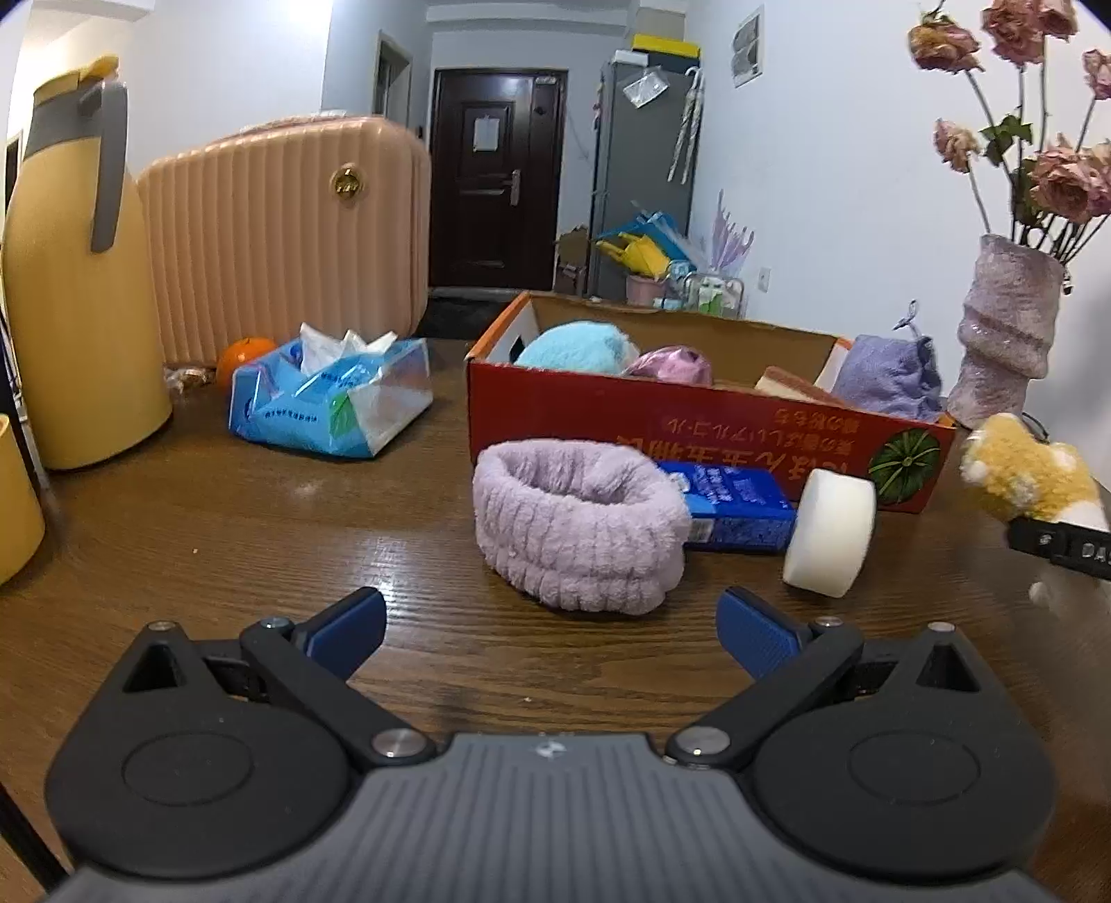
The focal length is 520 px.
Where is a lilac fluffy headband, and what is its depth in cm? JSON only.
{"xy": [577, 522], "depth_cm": 20.9}
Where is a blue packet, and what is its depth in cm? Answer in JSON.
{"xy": [730, 503], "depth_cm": 25.9}
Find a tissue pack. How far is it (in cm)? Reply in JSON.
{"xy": [333, 399], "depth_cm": 31.5}
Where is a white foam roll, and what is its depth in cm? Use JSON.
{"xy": [830, 531], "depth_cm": 20.7}
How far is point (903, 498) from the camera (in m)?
0.302
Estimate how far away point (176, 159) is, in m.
0.328
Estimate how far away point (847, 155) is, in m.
1.063
